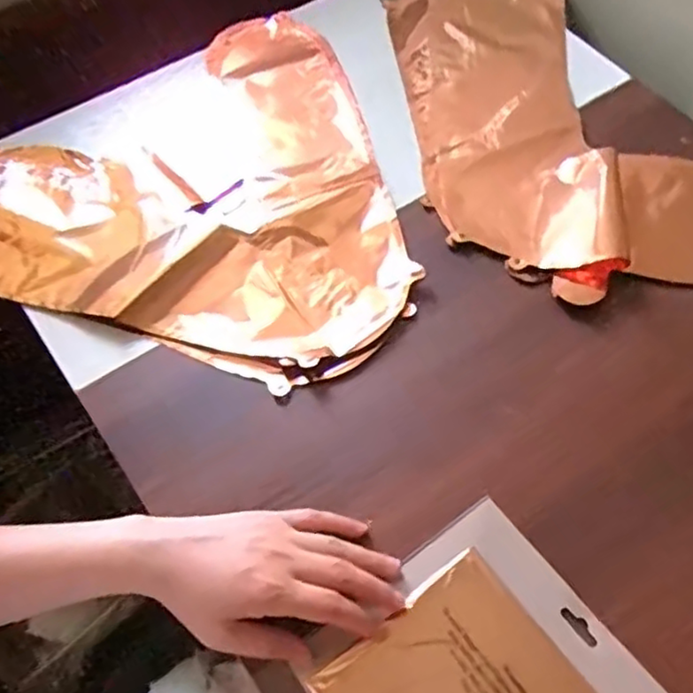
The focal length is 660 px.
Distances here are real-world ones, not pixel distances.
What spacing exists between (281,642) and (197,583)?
0.060m

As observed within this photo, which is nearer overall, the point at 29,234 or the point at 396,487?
the point at 396,487

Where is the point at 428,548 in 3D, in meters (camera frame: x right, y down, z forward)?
(0.053, 0.130, 0.410)

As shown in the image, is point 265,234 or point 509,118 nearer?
point 265,234

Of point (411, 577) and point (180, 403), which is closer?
point (411, 577)

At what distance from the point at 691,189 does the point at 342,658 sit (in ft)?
1.559

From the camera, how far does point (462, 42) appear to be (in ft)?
2.307

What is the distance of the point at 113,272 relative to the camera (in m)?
0.546

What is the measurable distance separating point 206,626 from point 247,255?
0.283 m

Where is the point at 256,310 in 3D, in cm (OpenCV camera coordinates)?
(-6.6, -2.5, 51.3)

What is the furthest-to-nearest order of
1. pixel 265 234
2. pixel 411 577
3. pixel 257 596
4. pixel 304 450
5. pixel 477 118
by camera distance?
1. pixel 477 118
2. pixel 265 234
3. pixel 304 450
4. pixel 411 577
5. pixel 257 596

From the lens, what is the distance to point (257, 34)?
710 mm

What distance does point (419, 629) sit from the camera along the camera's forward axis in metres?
0.381

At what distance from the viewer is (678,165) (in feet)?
1.923

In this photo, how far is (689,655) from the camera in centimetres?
37.1

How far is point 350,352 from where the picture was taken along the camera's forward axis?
0.493 m

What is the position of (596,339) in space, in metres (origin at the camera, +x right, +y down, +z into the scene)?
(0.189, -0.005, 0.489)

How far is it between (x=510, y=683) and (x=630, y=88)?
1.810 feet

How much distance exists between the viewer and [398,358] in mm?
490

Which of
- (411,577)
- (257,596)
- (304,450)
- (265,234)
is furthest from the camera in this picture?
(265,234)

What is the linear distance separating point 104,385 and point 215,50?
372mm

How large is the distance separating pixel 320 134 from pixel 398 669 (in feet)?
1.513

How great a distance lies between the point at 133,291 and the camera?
0.542 meters
